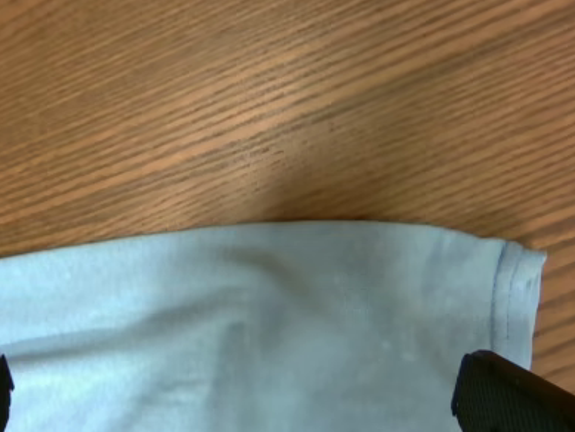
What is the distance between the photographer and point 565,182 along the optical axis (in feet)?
0.725

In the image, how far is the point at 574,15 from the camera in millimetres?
215

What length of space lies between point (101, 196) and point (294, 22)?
0.401 ft

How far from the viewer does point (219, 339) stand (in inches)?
8.95

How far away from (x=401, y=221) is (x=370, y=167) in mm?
28

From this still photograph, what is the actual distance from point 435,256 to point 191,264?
0.363ft

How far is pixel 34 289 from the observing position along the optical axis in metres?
0.226

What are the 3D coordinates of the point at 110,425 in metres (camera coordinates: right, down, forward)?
(-0.087, 0.103, 0.229)

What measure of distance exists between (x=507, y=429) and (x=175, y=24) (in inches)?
7.98

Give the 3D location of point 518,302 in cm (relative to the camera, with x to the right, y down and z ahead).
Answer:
(9.9, 3.7, 22.2)

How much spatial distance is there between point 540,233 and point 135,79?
0.196 metres

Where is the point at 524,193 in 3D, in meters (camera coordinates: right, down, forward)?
(0.102, -0.010, 0.222)

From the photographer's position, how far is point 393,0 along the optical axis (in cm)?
21.5

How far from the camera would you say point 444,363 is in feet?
0.742

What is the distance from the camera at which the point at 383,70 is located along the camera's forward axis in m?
0.218

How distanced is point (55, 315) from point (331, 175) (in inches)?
5.93

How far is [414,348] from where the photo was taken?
226mm

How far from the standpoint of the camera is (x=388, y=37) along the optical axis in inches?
8.53
